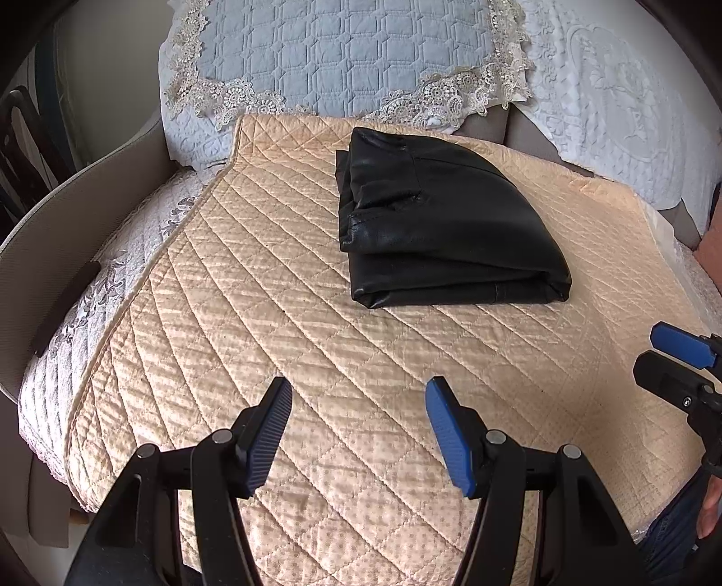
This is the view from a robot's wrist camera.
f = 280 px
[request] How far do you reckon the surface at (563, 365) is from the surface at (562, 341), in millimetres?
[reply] Best guess: 25 millimetres.
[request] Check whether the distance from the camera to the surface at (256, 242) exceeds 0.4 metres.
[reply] No
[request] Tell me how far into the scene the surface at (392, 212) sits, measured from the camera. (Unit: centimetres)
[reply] Roughly 18.9 centimetres from the viewpoint.
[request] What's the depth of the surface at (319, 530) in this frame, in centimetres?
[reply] Approximately 11.2 centimetres.
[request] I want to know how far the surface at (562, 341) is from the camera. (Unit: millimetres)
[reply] 188 millimetres, roughly.
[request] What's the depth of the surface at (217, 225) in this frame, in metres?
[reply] The camera is 0.279 metres from the surface at (217, 225).
